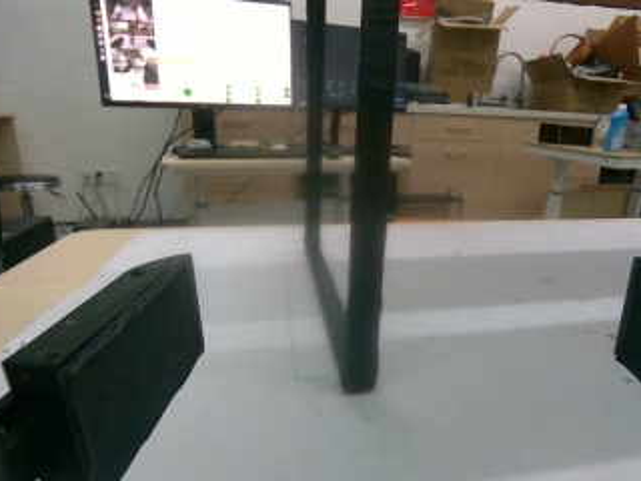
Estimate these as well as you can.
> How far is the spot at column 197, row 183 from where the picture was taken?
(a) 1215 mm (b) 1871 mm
b
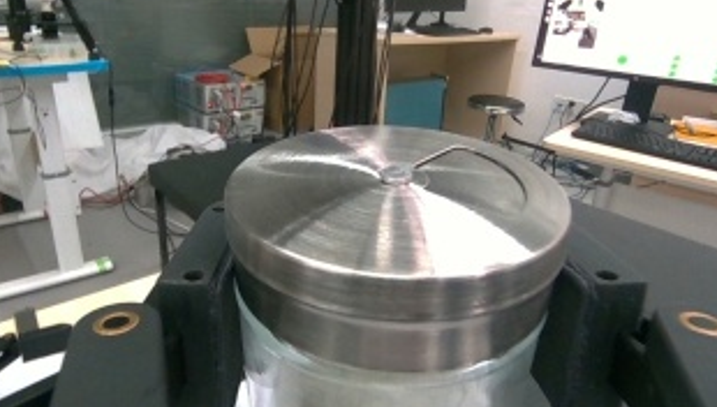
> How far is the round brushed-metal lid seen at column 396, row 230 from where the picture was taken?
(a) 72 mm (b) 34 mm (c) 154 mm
a
